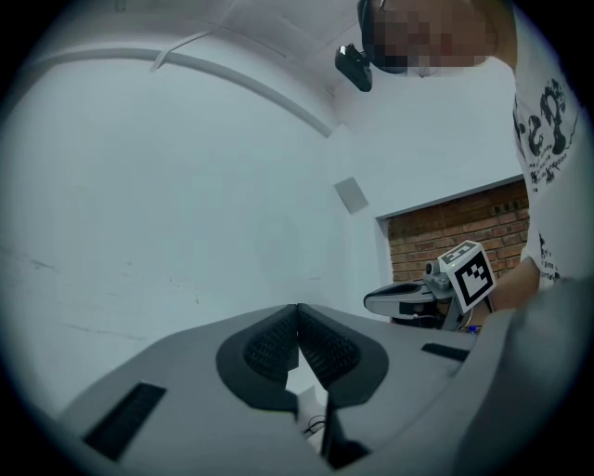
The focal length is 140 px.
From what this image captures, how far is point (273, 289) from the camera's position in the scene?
0.527 meters

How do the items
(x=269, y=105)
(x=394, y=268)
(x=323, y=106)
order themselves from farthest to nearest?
(x=323, y=106) → (x=394, y=268) → (x=269, y=105)

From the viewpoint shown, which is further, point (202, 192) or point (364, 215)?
point (364, 215)

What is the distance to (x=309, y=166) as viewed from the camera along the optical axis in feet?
2.640

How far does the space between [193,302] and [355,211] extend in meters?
1.002

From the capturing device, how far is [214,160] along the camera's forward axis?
457 mm

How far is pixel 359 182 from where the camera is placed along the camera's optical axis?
968mm

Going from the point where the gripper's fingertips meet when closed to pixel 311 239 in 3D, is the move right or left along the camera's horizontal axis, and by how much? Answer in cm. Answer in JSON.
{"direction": "right", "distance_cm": 5.9}

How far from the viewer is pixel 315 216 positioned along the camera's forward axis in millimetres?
749

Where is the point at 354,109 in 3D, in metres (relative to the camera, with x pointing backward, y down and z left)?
(-1.054, -1.249, -0.554)

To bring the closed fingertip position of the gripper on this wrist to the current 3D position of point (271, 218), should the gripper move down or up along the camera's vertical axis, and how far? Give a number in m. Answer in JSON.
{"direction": "up", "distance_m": 0.127}

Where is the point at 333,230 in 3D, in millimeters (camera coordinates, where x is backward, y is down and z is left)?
(-834, -33, -216)

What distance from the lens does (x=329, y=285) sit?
0.727 metres

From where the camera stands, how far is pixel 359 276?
0.845 m

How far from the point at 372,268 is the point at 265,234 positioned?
2.197 feet

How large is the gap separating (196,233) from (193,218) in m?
0.053

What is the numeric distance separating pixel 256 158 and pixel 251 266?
470 millimetres

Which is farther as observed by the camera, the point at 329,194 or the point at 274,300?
the point at 329,194

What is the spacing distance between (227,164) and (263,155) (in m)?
0.185

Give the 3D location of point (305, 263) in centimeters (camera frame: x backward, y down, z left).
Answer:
(-65.3, 13.3, -3.7)

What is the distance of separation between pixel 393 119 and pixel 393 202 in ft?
2.282

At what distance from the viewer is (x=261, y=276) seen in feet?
1.662

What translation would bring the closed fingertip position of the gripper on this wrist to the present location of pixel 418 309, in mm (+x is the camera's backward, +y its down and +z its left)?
(-35, 48, -157)

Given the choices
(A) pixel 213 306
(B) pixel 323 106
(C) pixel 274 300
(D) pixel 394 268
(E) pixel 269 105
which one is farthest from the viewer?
(B) pixel 323 106

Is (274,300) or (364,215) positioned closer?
(274,300)

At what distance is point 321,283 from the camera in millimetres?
694

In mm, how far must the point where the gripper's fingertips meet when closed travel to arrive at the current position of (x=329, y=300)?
694
